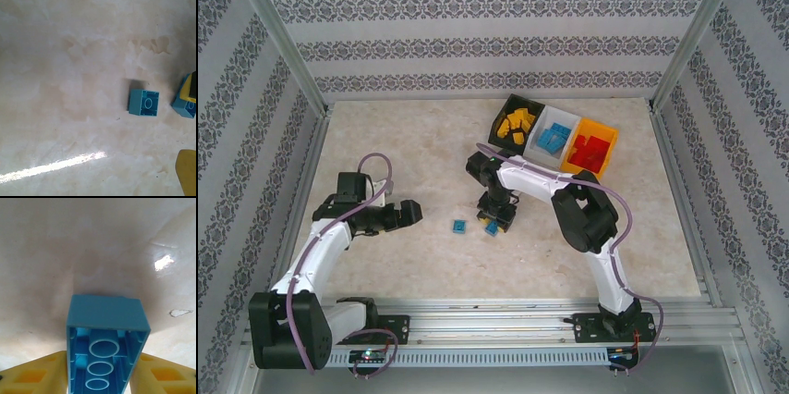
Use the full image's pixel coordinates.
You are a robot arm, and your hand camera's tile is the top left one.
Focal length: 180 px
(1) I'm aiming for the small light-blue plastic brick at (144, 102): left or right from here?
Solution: right
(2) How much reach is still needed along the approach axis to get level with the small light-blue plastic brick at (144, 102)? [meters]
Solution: 0.123 m
